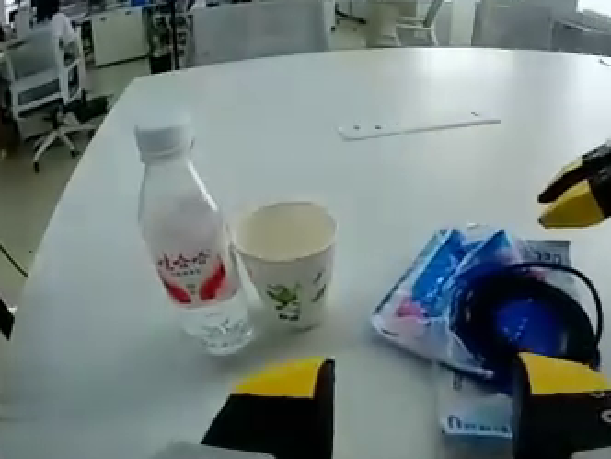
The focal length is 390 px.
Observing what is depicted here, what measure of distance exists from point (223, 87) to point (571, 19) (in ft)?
9.02

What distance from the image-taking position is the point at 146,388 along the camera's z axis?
262 mm

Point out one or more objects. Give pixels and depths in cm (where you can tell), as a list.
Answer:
- paper cup [286,264]: 24.9 cm
- clear water bottle [188,235]
- black coiled cable [532,310]
- blue packet [459,290]: 27.7 cm

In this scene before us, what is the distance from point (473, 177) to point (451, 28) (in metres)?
3.77

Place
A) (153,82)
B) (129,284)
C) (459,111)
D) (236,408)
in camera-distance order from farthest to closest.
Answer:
(153,82)
(459,111)
(129,284)
(236,408)

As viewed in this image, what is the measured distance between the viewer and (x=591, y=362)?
8.47 inches

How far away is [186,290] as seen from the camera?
0.24 m

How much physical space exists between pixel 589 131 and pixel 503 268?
506 mm

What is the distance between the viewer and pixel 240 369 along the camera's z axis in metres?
0.27

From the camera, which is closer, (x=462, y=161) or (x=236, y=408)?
(x=236, y=408)

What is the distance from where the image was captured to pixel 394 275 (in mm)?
335

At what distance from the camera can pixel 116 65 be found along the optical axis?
180.57 inches

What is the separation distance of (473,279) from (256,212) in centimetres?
17.5

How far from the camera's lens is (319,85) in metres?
0.79

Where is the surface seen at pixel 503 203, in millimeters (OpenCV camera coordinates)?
(226, -28, 404)

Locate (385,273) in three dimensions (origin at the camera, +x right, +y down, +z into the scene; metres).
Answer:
(0.070, 0.039, 0.338)

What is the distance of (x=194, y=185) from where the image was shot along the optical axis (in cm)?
21.7

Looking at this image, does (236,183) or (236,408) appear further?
(236,183)
